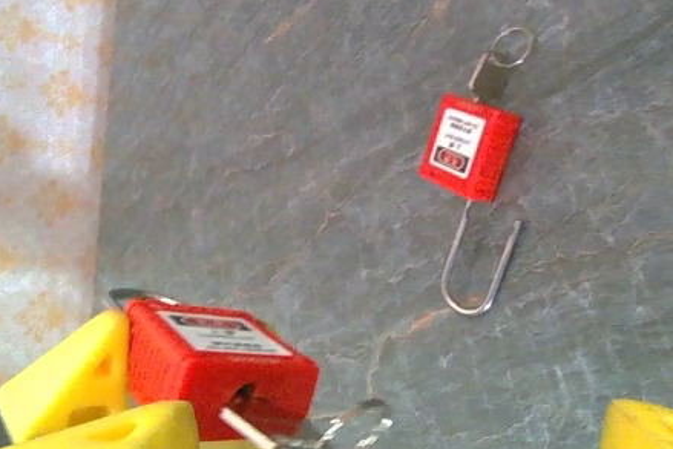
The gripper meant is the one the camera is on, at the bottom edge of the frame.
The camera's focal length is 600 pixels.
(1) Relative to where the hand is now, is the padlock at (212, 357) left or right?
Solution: Left.
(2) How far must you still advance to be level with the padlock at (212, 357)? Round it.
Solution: Roughly 4cm.
